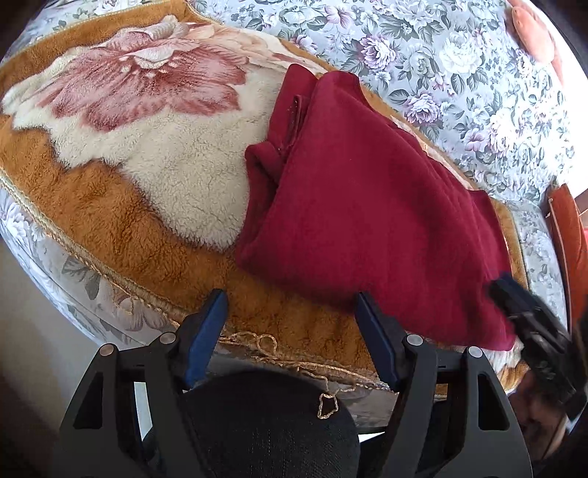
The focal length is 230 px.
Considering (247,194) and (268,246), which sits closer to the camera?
(268,246)

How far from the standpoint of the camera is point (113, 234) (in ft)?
0.314

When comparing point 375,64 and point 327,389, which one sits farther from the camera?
point 375,64

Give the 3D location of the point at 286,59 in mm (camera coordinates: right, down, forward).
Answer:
(-8, -282, 270)

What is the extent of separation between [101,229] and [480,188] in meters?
0.705

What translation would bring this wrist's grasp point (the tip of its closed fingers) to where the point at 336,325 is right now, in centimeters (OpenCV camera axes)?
(2.8, 1.7, 0.1)

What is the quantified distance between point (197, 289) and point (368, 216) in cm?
10.6

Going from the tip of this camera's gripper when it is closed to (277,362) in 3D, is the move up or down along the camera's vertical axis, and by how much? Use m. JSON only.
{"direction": "down", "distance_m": 0.035}

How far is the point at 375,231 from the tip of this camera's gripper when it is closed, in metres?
0.065

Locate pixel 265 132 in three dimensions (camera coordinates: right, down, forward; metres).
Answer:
(-0.020, -0.083, 0.160)

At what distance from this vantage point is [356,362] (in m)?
0.129

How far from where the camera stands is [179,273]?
10.7cm

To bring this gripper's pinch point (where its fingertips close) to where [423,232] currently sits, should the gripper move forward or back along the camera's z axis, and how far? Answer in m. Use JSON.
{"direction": "forward", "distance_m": 0.021}

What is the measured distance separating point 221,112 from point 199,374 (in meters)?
0.171

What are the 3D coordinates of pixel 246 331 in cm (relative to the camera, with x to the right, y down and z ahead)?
(-2.4, 4.9, 11.5)

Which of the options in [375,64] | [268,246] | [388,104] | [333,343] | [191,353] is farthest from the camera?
[388,104]

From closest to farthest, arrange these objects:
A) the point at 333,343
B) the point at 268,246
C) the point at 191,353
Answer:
the point at 191,353
the point at 268,246
the point at 333,343

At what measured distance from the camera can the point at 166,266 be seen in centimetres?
10.5

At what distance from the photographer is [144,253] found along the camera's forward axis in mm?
101

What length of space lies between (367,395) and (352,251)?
0.128 meters

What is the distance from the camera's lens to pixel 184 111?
0.451 feet

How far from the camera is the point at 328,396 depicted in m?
0.107

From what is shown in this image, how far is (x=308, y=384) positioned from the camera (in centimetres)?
11.5

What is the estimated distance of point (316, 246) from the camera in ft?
0.369

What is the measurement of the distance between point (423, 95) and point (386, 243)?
0.428m

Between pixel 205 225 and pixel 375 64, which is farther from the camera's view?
pixel 375 64

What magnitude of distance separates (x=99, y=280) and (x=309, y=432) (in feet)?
0.486
